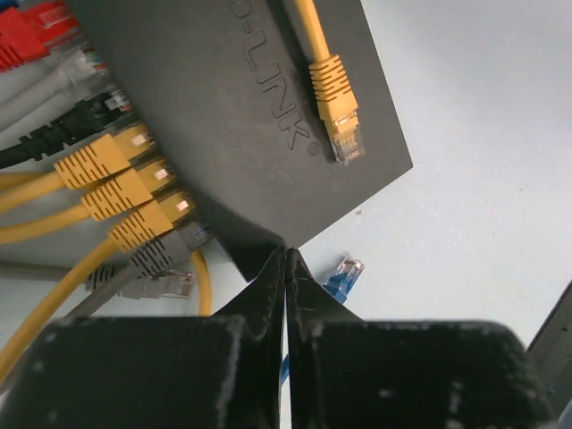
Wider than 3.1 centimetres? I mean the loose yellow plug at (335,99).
No

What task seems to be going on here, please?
Plugging in or unplugging network cables

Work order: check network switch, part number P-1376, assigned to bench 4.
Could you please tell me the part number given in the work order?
The part number in the work order is P-1376.

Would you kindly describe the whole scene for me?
A dark, flat-topped device with raised lettering sits on a pale surface, with a row of network cables in several colours along one edge. A yellow cable lies across the top of the device, and a blue plug rests on the surface nearby. Dark gripper fingers reach in from the bottom of the view.

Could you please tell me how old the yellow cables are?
I'm afraid the photo can't tell me how old the yellow cables are.

